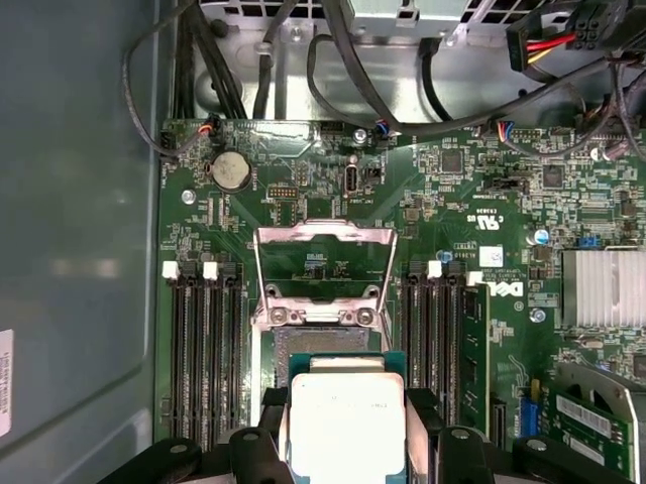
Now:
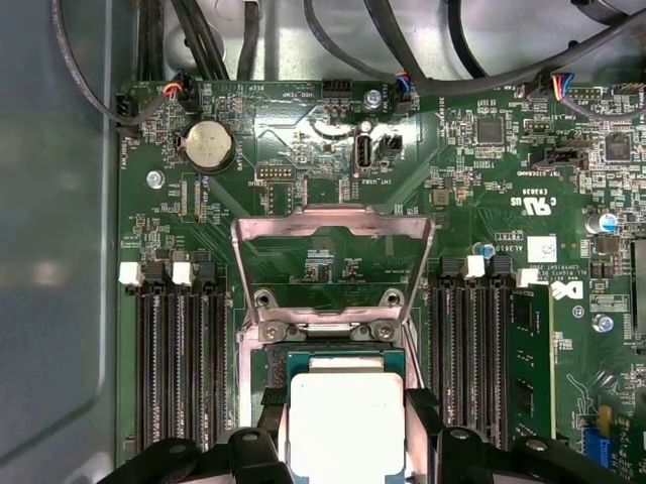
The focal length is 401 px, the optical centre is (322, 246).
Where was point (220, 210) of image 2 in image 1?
[239, 221]
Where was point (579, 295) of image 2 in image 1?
[520, 293]
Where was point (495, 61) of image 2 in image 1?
[458, 104]
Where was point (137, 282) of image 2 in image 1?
[175, 277]
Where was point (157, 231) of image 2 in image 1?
[189, 237]
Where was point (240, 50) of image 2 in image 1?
[256, 93]
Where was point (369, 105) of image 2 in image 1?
[357, 141]
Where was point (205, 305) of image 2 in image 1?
[226, 295]
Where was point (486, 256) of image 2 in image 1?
[444, 261]
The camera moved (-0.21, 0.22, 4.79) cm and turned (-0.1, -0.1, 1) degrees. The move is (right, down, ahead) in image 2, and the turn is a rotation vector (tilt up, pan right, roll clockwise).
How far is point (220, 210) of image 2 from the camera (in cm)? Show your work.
Same point in image 1: (239, 221)
Lens distortion: small
Without the rotation = (239, 221) rotated by (0.1, 0.1, -1) degrees = (239, 222)
Disparity in x = 239 - 220 = 19 px
Pixels from centre = 239 - 322 = -83 px
Depth = (focal length · move right - pixels from centre · move ahead) / disparity = (401 · (-0.21) - (-83) · 4.79) / 19 = (-84.21 - (-397.57)) / 19 = 313.36 / 19 = 16.5 cm
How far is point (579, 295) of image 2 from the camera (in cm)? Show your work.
Same point in image 1: (520, 293)
Lens distortion: small
Without the rotation = (520, 293) rotated by (0.1, 0.1, -1) degrees = (522, 289)
Disparity in x = 522 - 579 = -57 px
Pixels from centre = 522 - 322 = 200 px
Depth = (focal length · move right - pixels from centre · move ahead) / disparity = (401 · (-0.21) - 200 · 4.79) / (-57) = (-84.21 - 958) / (-57) = -1042.21 / (-57) = 18.3 cm
